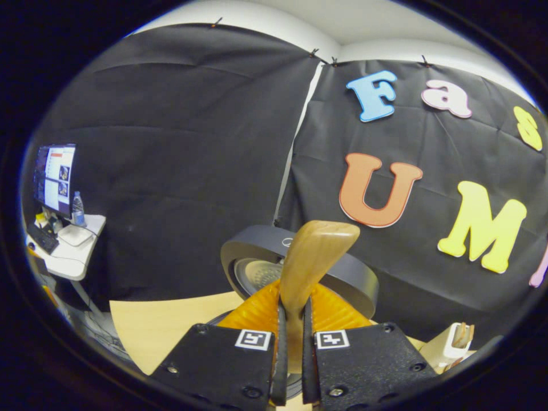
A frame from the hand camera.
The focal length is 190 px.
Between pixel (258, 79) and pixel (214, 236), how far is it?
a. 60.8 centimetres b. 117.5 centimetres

b

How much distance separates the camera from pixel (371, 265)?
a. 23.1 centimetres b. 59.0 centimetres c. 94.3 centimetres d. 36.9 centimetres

b

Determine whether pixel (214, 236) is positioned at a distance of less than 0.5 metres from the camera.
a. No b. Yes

a

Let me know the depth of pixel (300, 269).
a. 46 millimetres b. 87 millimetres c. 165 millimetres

b

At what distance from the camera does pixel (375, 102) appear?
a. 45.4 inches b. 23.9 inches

b

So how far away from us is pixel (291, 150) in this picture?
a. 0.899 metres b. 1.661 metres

a

